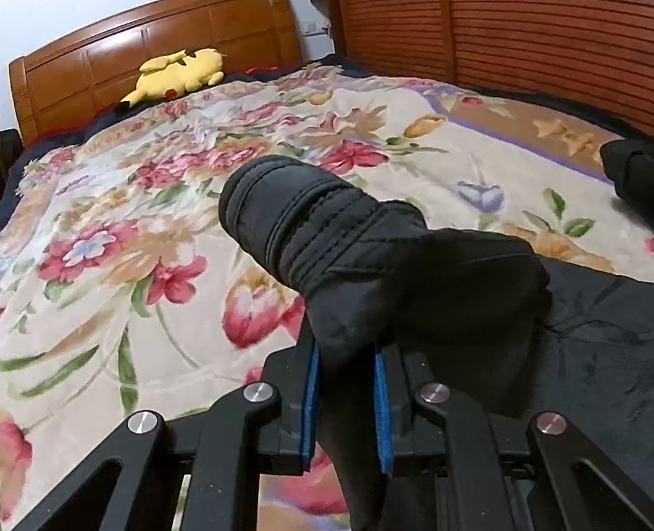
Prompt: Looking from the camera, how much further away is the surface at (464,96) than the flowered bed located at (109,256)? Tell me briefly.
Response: Estimated 161 mm.

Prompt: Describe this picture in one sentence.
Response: A black two-jawed gripper is at a piece of dark fabric above a bed with a floral cover, with a yellow plush toy near the wooden headboard.

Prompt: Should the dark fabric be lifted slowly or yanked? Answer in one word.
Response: Slowly

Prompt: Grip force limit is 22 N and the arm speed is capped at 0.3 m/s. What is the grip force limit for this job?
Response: The grip force limit is 22 N.

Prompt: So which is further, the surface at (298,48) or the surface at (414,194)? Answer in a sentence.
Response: The surface at (298,48) sits farther back.

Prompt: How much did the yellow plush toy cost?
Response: The photo doesn't show what the toy cost, so I can't tell.

